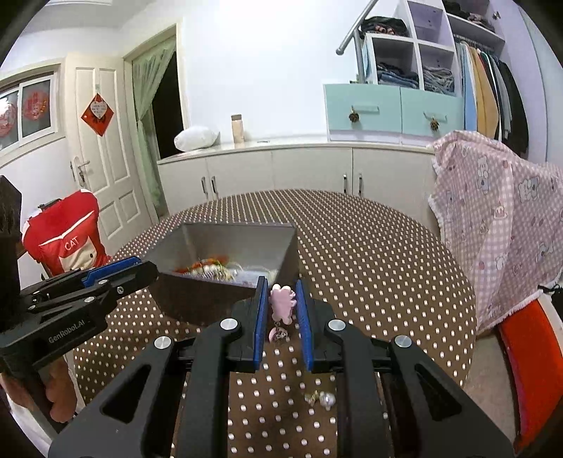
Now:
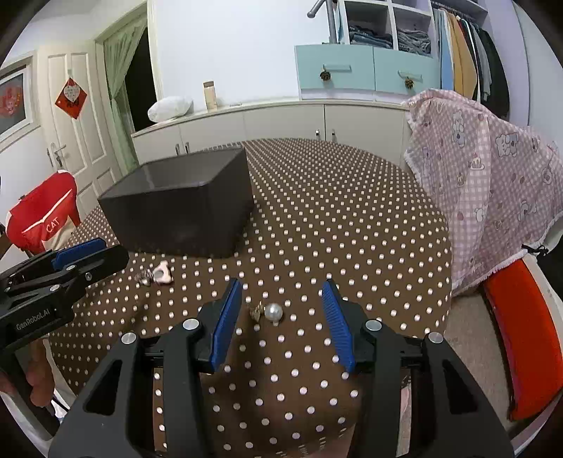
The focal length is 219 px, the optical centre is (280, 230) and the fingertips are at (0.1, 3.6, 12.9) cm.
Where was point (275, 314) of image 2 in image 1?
[329, 403]
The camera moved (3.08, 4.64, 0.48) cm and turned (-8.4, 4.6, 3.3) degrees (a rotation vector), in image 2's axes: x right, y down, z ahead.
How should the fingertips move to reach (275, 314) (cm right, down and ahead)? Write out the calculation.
Same point in image 1: (329, 403)
Lens distortion: too large to triangulate
Depth ~ 12.3 cm
Right of the camera ~ -0.3 cm
Down from the camera ~ 5.0 cm
Offset = (right, down, depth) - fingertips = (-0.3, 5.0, 12.3) - (0.1, 3.6, 12.9) = (-0.4, 1.4, -0.6) cm
Would the fingertips close on that exact spot? maybe
